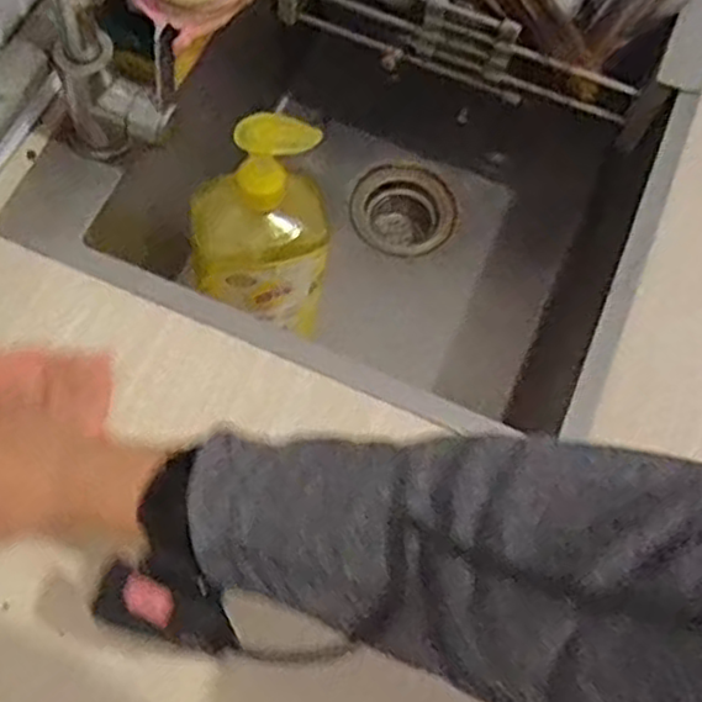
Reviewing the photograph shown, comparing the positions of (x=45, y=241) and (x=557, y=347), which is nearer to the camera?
(x=45, y=241)

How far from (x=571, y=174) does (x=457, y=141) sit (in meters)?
0.136

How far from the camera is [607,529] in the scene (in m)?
0.272

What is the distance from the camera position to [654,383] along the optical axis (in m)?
0.602

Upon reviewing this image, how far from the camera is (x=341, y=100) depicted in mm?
993

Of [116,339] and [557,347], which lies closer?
[116,339]

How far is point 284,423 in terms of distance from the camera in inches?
21.80

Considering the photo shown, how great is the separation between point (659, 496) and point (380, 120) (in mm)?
789

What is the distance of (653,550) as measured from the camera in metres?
0.257

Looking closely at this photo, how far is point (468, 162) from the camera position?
38.42 inches

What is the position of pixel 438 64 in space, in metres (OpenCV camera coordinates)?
(0.079, -0.263, 0.787)

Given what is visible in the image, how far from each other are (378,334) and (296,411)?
291 millimetres

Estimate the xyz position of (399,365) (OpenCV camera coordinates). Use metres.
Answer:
(0.047, 0.015, 0.835)

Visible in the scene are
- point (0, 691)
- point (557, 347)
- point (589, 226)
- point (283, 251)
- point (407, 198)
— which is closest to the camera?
point (0, 691)

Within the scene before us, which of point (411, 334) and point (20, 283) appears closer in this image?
point (20, 283)

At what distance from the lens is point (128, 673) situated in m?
0.480

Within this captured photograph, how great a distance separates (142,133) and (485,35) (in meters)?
0.336

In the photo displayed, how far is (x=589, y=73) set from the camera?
747 millimetres

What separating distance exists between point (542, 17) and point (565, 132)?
177mm

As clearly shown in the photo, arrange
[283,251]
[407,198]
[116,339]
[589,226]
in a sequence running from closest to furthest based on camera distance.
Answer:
[116,339] < [283,251] < [589,226] < [407,198]

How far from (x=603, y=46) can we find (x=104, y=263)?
490 mm

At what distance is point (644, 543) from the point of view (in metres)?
0.260

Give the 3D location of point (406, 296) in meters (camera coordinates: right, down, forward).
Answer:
(0.054, -0.054, 0.841)
